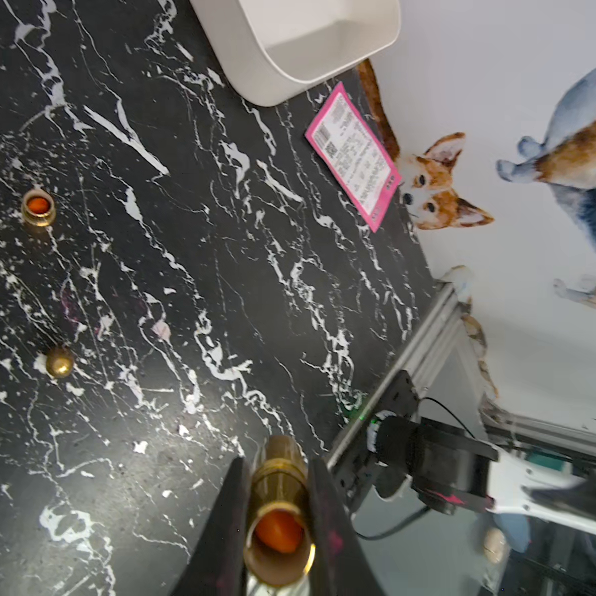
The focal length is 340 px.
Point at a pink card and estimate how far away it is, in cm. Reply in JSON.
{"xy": [355, 154], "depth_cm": 47.9}
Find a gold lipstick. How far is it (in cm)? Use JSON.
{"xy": [279, 493], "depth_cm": 9.4}
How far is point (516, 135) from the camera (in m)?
0.45
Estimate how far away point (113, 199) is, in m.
0.29
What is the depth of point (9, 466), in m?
0.25
